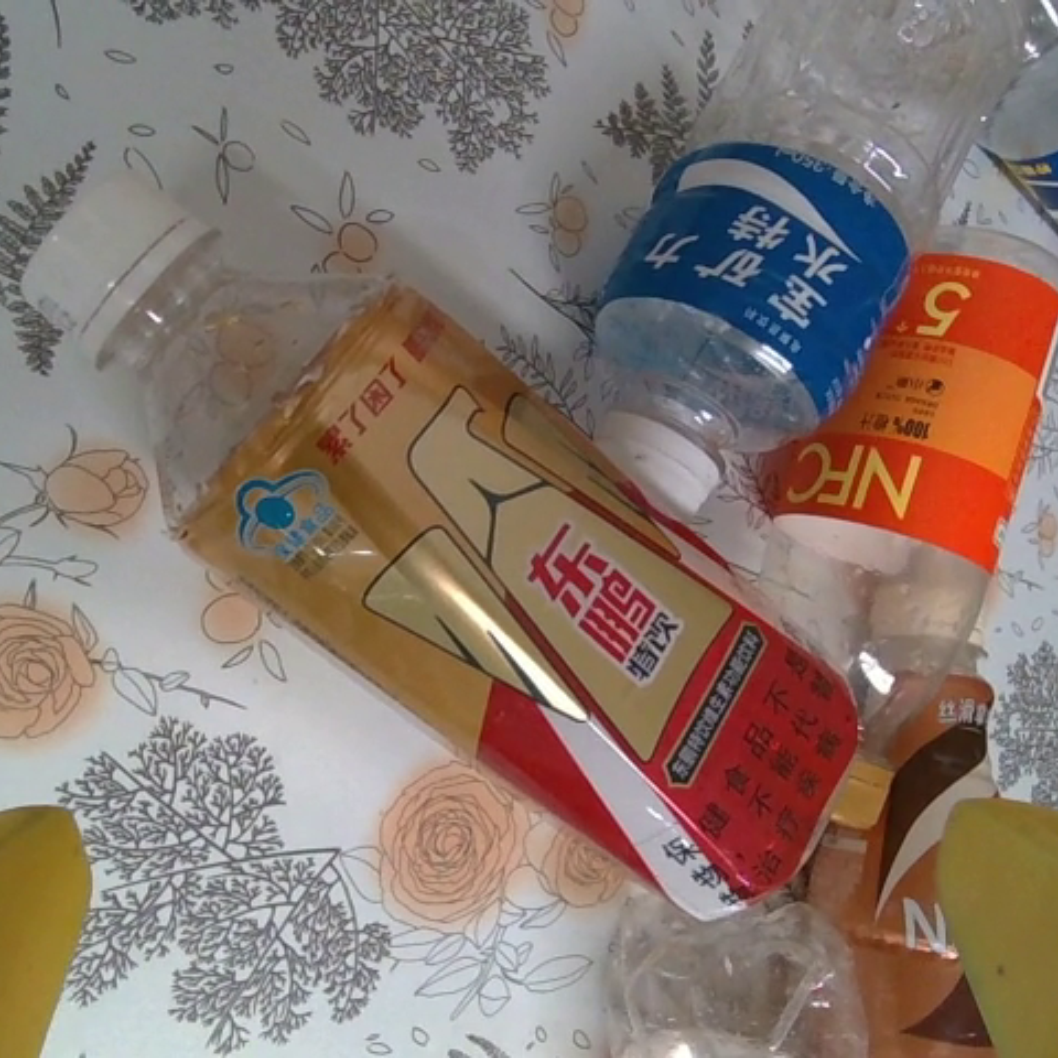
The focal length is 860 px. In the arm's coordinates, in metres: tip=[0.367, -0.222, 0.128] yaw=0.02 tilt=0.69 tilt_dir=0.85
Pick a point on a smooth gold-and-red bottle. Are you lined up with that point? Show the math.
Smooth gold-and-red bottle: at (510, 640)
Where the gripper would land, going straight down: (267, 706)
Offset right in the picture ≈ 0.025 m
Offset up in the picture ≈ 0.017 m
Picture right, in the arm's axes = (cos(yaw), sin(yaw)) = (cos(0.02), sin(0.02)) = (1.000, 0.020)
Picture up, in the arm's axes = (-sin(yaw), cos(yaw)) = (-0.020, 1.000)
Move = offset right × picture right + offset up × picture up = 0.025 × (1.000, 0.020) + 0.017 × (-0.020, 1.000) = (0.025, 0.018) m
New position = tip + move = (0.367, -0.222) + (0.025, 0.018) = (0.392, -0.204) m
Distance to move = √(0.025² + 0.018²) = 0.031 m
Lined up (within 0.02 m)? 0.031 ≥ 0.02, so no
